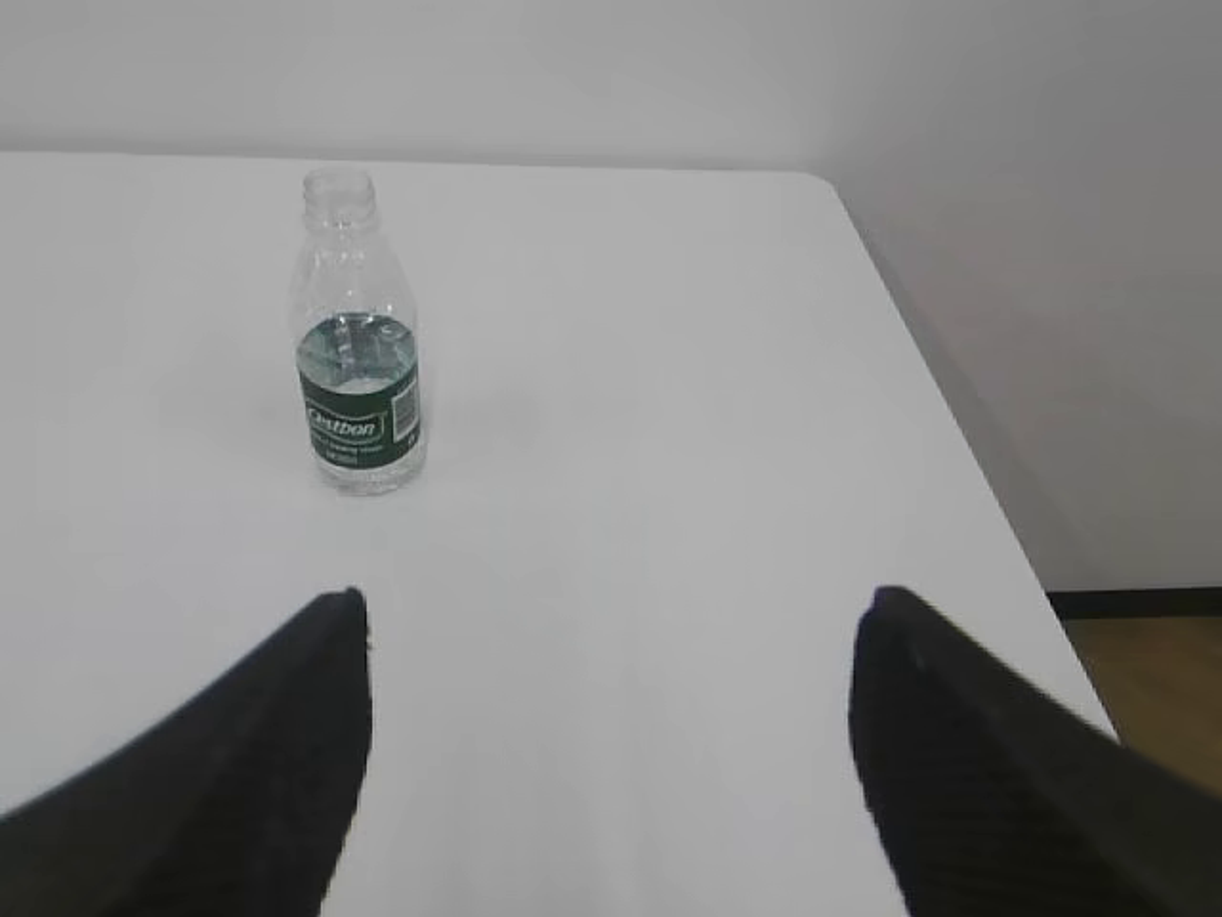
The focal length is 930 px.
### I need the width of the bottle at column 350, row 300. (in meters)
about 0.054m

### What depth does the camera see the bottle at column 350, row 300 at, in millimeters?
about 417mm

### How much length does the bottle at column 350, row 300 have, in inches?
about 6.4in

